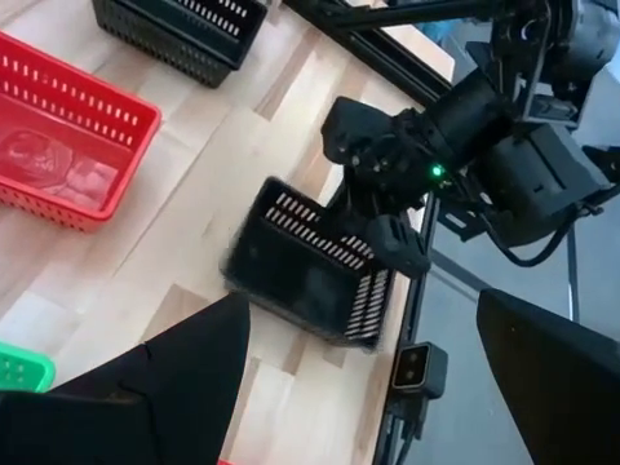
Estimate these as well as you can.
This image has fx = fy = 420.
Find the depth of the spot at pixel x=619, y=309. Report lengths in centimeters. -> 220.8 centimeters
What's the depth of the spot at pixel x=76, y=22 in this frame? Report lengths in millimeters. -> 433 millimeters
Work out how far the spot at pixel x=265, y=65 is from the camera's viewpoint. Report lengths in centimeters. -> 53.7 centimeters
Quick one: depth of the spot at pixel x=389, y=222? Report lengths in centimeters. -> 31.6 centimeters
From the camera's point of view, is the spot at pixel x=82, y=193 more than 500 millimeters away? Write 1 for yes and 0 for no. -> 0
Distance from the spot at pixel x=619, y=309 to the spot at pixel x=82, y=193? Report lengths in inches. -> 105.6 inches
